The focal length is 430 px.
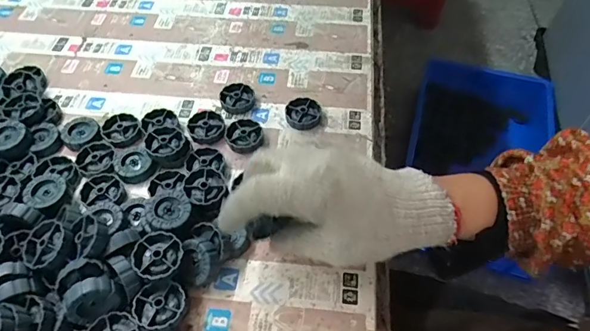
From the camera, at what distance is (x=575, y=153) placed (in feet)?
1.104

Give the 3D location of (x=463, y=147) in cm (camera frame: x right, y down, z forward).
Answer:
(45.6, -4.7, 115.8)

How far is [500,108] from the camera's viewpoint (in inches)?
47.09

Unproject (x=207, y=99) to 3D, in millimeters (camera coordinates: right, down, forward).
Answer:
(-100, -76, 493)

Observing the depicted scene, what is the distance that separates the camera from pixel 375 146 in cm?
47.0

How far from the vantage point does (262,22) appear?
574 millimetres

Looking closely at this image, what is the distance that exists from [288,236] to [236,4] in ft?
1.260

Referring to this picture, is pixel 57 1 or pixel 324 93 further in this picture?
pixel 57 1

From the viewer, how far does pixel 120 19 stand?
0.581m

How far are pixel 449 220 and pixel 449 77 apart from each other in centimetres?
94.1

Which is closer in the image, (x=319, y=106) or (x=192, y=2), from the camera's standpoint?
(x=319, y=106)

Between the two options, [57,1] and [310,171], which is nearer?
[310,171]

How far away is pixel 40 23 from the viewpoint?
1.907ft

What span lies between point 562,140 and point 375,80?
22.5 centimetres

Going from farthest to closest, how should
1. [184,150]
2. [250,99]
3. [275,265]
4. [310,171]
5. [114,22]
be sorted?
[114,22], [250,99], [184,150], [275,265], [310,171]

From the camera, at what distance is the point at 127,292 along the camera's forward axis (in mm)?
334

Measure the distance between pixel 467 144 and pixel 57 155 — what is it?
39.83 inches

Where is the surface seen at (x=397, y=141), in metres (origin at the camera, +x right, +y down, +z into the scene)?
(0.307, -0.072, 1.288)

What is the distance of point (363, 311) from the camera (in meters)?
0.353

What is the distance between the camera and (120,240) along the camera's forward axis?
0.351m

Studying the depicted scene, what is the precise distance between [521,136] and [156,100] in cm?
108.5

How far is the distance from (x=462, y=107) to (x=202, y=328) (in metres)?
1.022

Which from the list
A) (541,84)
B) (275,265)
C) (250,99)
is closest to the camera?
(275,265)
